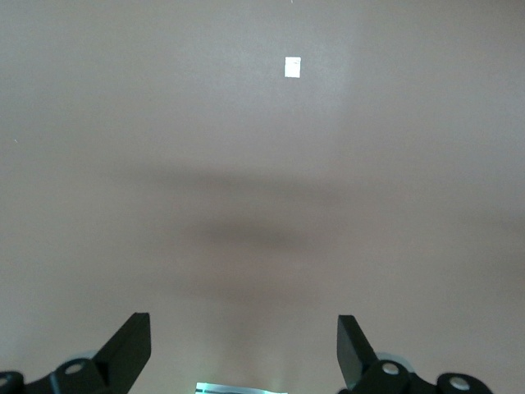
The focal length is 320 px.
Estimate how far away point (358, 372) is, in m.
0.12
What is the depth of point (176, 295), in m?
0.61
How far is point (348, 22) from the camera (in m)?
0.48
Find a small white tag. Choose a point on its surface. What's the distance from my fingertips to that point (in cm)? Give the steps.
Where the fingertips would meet: at (245, 320), depth ~ 16.4 cm
Small white tag: at (292, 63), depth ~ 49.6 cm
Forward = object depth - fingertip depth = 49.6 - 16.4 = 33.2 cm
Right of the fingertips ~ 5.3 cm
Down from the fingertips ~ -27.7 cm
Straight-line distance = sqrt(forward**2 + right**2 + down**2) = sqrt(33.2**2 + 5.3**2 + (-27.7)**2) = 43.6 cm
